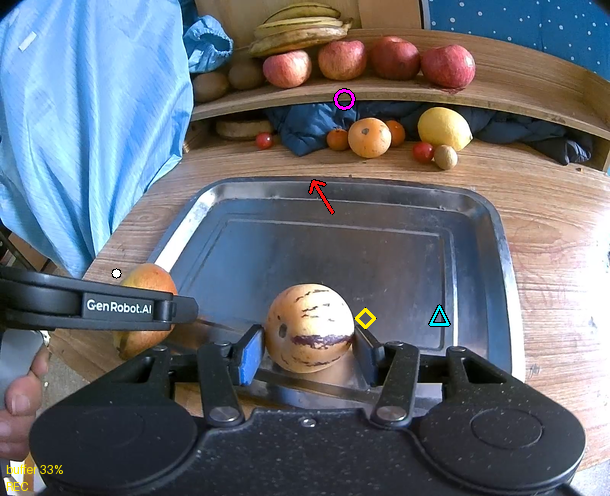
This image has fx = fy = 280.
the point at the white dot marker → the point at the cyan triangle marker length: 31.0 cm.
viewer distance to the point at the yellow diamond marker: 18.5 cm.
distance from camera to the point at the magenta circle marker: 30.6 cm.
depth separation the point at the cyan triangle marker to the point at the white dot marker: 8.5 cm.
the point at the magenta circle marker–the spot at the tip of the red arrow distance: 13.3 cm.
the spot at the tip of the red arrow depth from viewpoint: 26.7 cm.
